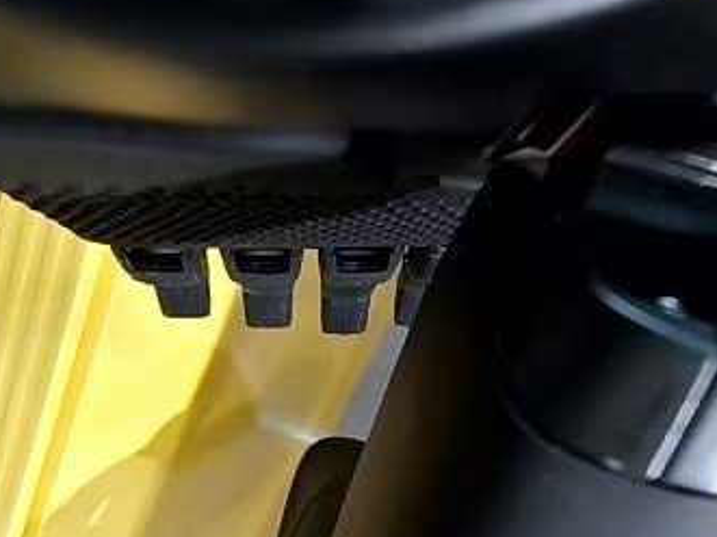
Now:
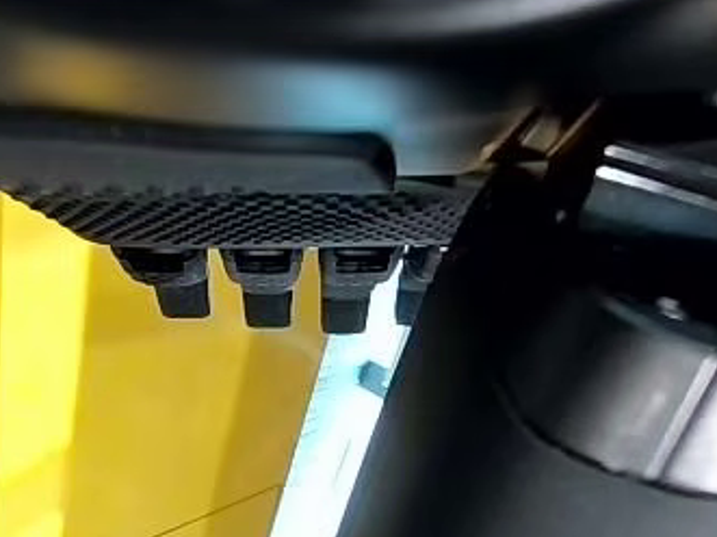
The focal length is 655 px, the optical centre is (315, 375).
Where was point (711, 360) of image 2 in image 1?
moved
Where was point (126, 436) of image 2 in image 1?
out of view
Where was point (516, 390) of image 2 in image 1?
on the gripper
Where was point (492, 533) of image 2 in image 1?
on the gripper
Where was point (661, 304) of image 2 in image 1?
on the gripper
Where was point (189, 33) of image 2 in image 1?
on the gripper
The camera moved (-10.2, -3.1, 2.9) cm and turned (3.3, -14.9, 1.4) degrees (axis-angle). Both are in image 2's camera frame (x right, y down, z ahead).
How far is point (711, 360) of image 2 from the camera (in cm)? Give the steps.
Same point in image 1: it moved, so can't triangulate
Depth ~ 5.7 cm
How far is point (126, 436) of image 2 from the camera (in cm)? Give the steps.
Same point in image 1: out of view, so can't triangulate
Depth ~ 70.9 cm
